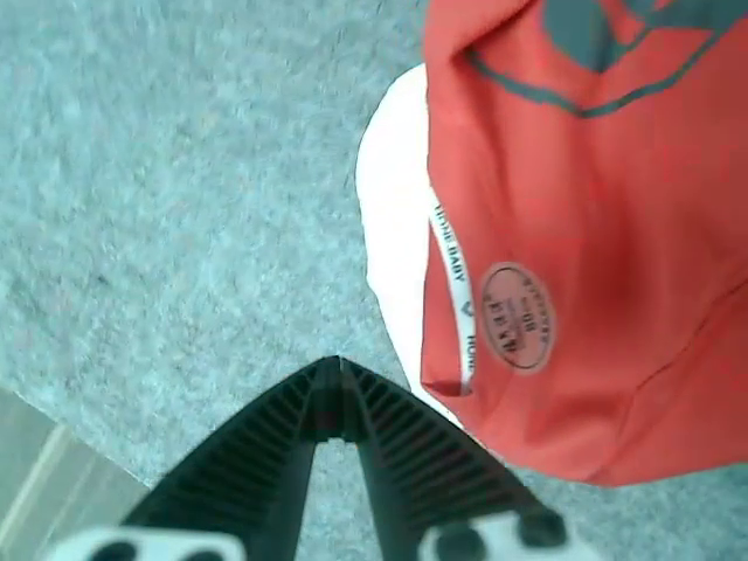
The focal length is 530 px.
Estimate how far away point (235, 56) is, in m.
0.230
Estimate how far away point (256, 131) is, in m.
0.232
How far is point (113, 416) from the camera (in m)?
0.259
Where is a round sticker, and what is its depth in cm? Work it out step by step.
Location: (518, 312)
Edge pixels: (513, 263), (523, 371)
Size in pixels = sqrt((523 - 513)^2 + (371 - 263)^2) = 108 px
Physical size ≈ 3.5 cm
Depth = focal length * physical size / size in pixels = 530 * 3.5 / 108 = 17.2 cm
